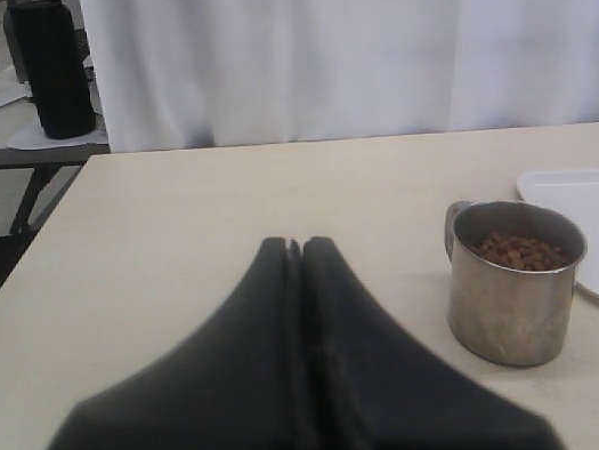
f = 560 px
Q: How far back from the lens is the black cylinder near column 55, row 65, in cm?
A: 74.4 cm.
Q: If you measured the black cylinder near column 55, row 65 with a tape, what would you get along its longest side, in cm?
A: 18.5 cm.
